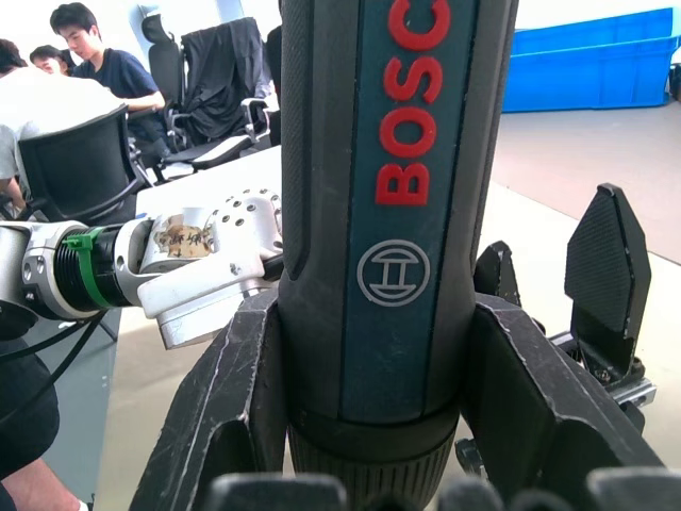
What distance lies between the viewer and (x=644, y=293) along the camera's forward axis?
0.478 ft

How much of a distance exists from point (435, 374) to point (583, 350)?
0.130 m

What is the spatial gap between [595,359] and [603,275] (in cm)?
3.8

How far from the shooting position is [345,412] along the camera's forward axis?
0.245 ft

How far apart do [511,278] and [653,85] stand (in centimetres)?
52.9

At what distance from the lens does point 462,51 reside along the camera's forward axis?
5.8 cm

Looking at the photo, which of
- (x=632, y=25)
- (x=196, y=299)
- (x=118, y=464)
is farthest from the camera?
(x=632, y=25)

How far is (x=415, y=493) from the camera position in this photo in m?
0.083

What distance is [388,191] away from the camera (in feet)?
0.200

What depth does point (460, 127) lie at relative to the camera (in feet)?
0.199

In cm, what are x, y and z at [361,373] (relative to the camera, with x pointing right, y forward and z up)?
(0.3, 7.1, -2.1)

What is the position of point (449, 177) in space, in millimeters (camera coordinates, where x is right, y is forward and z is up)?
(16, 62, 11)

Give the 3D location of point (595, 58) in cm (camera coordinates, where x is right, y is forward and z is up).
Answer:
(31.2, 50.7, 23.6)

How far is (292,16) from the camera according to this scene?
0.060m

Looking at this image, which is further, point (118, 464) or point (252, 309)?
point (118, 464)

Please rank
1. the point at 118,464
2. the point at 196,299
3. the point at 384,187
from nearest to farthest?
1. the point at 384,187
2. the point at 196,299
3. the point at 118,464

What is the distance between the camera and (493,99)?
6.1 centimetres

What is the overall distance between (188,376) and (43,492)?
1.071m

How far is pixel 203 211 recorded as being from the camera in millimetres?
266

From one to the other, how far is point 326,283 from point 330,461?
0.123 ft

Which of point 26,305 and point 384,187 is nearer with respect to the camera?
point 384,187
